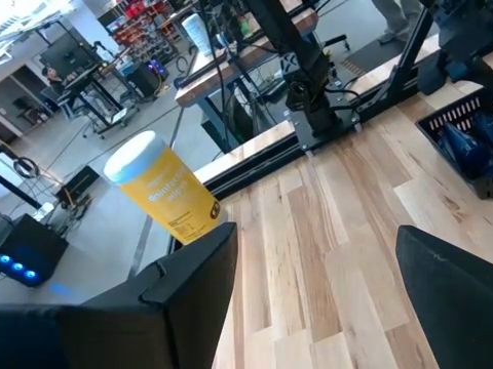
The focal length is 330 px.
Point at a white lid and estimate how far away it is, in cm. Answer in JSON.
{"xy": [134, 158], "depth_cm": 52.2}
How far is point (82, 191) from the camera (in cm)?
414.0
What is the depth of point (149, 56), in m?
5.297
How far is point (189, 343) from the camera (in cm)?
7.1
